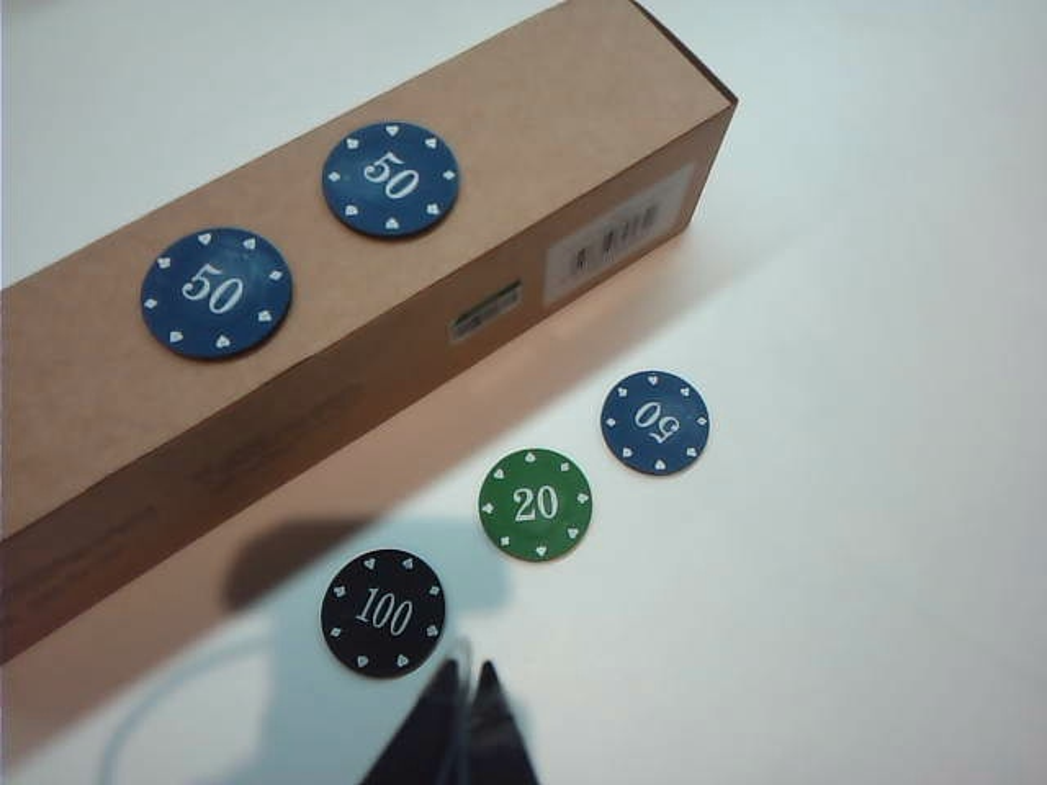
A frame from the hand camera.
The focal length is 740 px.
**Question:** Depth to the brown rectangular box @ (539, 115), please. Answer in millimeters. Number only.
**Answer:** 227

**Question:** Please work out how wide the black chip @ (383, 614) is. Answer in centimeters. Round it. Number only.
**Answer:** 4

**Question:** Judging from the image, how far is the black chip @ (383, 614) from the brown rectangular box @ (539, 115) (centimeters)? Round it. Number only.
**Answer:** 16

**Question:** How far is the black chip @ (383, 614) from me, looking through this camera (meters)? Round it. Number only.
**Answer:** 0.24

